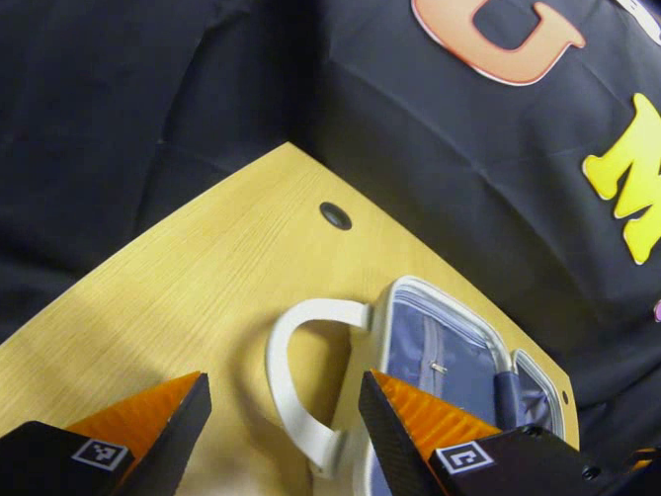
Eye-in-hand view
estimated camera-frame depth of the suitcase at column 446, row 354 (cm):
26
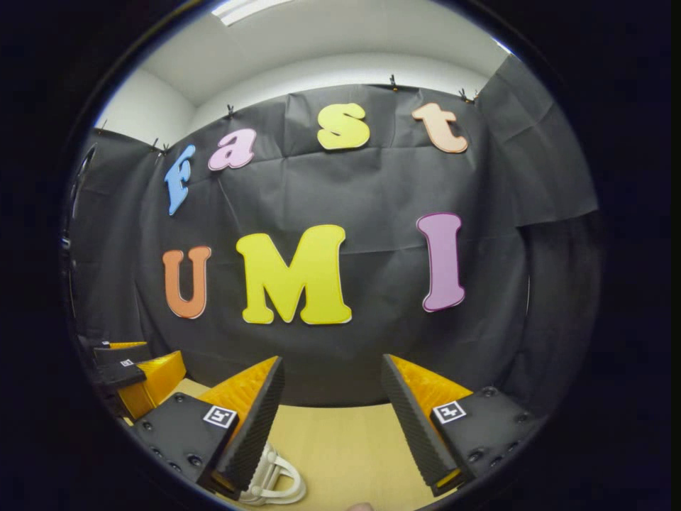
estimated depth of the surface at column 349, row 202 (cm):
69
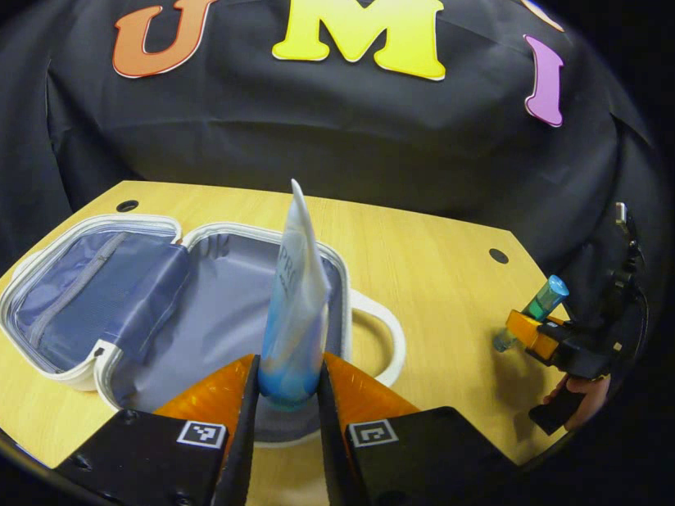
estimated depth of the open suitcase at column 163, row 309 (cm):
22
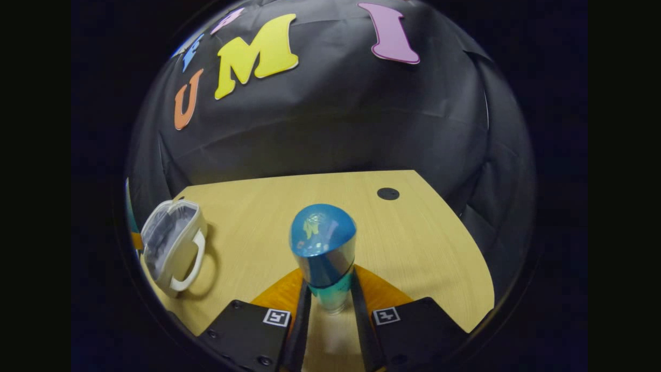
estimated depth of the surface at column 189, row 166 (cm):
65
